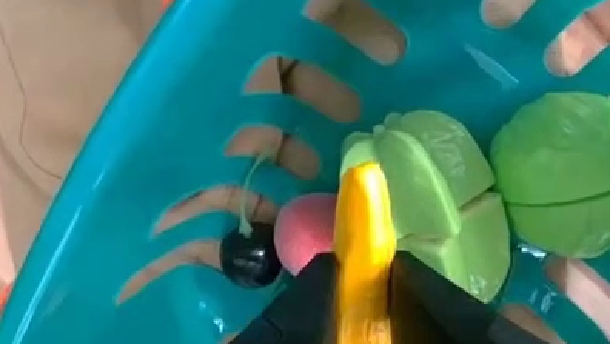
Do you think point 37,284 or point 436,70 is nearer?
point 37,284

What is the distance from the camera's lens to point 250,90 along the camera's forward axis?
139 millimetres

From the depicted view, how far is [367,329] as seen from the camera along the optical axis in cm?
10.1

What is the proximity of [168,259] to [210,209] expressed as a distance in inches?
0.93

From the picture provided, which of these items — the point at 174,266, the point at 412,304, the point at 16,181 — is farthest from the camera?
the point at 16,181

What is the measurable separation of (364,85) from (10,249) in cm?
17.5

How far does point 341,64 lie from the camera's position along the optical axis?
0.565ft

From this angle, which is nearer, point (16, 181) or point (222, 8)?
point (222, 8)

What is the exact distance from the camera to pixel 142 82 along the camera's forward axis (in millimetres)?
85

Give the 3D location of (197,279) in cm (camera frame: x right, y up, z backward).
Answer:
(-4.3, -4.3, -19.9)

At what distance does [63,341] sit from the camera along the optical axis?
0.420 feet

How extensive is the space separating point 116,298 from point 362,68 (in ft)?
0.36

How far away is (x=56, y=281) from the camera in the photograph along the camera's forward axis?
0.342ft

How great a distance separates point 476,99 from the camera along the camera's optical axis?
0.17 m

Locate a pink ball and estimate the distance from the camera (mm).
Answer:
(304, 230), 166 mm

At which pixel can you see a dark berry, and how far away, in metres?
(253, 256), 0.181 metres

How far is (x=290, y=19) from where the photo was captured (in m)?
0.12

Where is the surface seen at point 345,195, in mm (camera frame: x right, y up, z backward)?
(8, -5, -97)

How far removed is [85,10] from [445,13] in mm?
130
